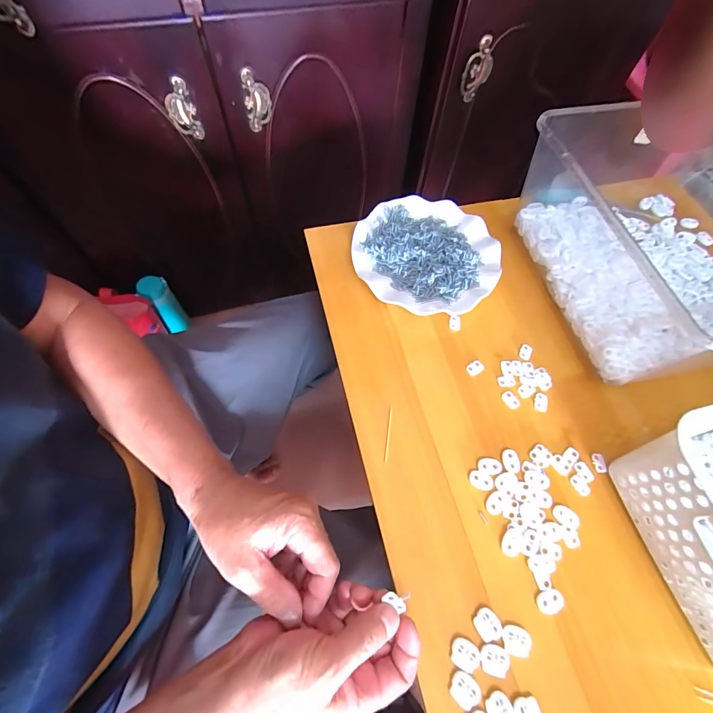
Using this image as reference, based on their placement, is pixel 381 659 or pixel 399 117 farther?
pixel 399 117

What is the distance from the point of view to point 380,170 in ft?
2.498

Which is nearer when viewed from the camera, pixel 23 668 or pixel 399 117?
pixel 23 668

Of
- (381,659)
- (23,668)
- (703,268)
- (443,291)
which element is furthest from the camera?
(703,268)

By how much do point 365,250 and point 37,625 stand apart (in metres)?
0.429

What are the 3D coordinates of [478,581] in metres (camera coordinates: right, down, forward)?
(0.106, 0.195, 0.316)

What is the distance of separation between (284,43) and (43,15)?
280 mm

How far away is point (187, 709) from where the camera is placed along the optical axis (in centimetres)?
23.4

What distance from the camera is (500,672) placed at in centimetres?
28.5

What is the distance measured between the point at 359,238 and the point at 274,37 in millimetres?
320

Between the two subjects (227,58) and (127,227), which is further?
(127,227)

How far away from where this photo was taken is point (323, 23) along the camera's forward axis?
51.6 centimetres

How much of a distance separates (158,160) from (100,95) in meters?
0.117

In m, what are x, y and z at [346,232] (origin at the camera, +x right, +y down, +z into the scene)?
(-0.014, -0.165, 0.486)

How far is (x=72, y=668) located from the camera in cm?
23.8

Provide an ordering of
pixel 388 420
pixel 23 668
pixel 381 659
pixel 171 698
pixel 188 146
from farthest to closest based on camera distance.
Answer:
pixel 188 146 > pixel 388 420 > pixel 381 659 > pixel 171 698 > pixel 23 668

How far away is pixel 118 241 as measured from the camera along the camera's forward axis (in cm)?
72.2

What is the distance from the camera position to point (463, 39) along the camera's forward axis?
21.52 inches

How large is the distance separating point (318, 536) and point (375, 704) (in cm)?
11.8

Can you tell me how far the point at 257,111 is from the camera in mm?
575

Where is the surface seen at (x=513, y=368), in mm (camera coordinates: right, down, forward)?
(178, 14, 412)

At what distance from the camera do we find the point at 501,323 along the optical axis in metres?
0.435

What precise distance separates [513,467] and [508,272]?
25.0 centimetres
